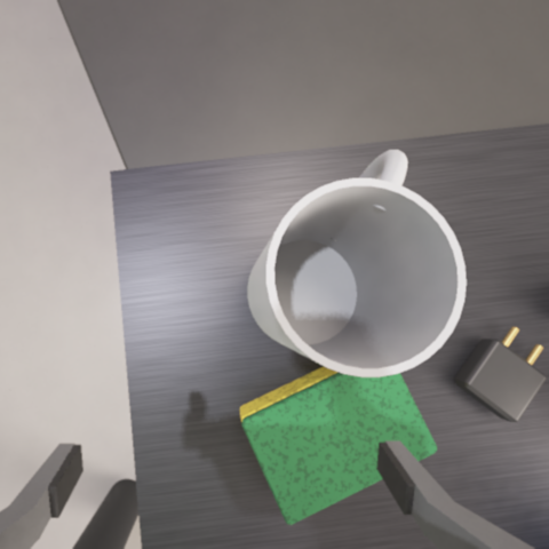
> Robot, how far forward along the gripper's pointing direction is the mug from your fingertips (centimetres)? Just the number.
13.0
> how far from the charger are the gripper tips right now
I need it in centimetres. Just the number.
21.0
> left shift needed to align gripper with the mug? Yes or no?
no
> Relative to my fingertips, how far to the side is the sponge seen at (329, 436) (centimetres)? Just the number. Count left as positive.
-6.0
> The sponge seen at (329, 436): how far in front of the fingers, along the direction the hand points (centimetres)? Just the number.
8.6
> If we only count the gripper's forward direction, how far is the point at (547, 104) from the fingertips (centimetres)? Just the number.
18.3
